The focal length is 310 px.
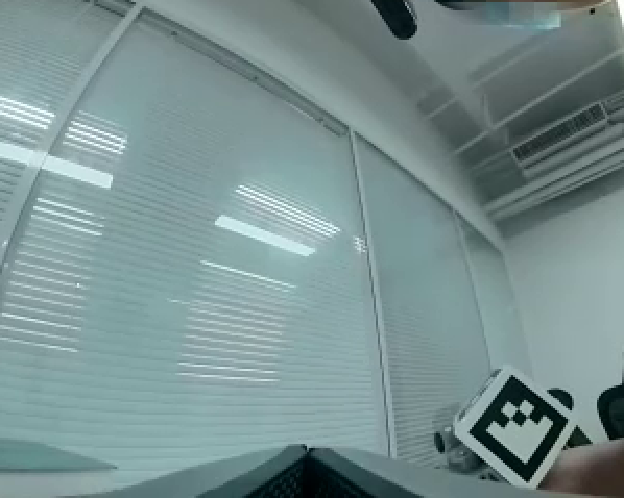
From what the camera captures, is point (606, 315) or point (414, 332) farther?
point (606, 315)

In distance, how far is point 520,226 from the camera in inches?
119.44

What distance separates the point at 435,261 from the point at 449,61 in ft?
5.839

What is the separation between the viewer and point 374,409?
0.940m

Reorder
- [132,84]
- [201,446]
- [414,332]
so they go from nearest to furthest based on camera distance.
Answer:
[201,446]
[132,84]
[414,332]

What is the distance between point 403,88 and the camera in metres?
2.646

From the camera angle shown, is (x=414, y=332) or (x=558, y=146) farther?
(x=558, y=146)

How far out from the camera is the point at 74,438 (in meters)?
0.430

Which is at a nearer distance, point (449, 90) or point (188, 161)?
point (188, 161)

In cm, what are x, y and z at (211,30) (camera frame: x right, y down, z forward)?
(-43.0, -96.4, 122.1)

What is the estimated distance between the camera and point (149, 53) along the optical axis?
954 mm

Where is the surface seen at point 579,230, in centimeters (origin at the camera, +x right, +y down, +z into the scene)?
(259.0, -25.1, 253.4)

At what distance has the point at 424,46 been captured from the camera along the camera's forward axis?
2.201 meters

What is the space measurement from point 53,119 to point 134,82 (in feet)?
1.012

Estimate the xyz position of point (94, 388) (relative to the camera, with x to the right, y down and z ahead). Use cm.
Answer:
(-42.1, 25.9, 49.7)

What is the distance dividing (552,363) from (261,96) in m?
3.010

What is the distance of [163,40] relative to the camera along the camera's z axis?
1027mm

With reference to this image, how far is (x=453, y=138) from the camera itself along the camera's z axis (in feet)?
9.869

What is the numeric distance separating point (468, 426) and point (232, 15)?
1.835m

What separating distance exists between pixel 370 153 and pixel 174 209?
3.932ft

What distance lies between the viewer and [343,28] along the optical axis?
2192mm

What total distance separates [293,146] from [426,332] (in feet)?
3.221

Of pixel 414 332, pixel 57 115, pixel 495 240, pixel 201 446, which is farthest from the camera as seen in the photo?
pixel 495 240
